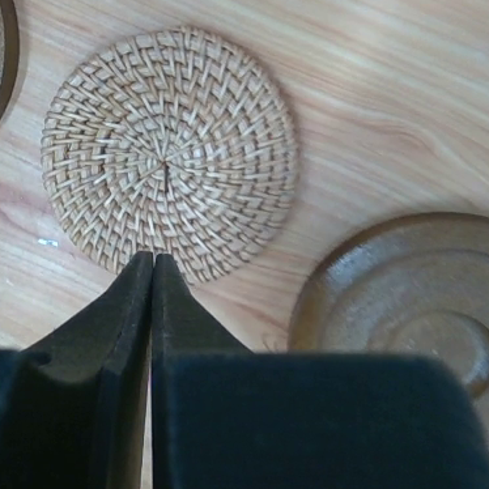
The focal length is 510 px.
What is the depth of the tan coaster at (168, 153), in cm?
19.6
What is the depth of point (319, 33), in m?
0.176
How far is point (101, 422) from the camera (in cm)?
5.2
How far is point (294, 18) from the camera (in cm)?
17.7
